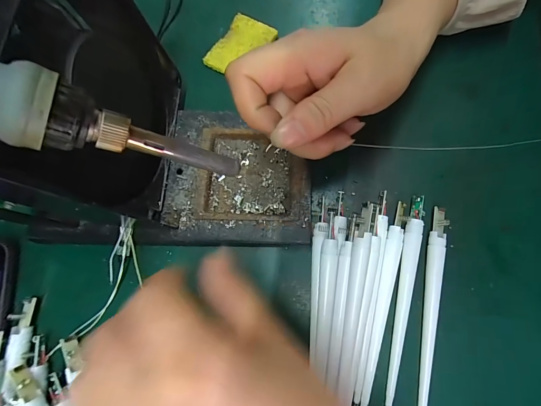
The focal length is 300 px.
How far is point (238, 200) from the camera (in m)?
0.214
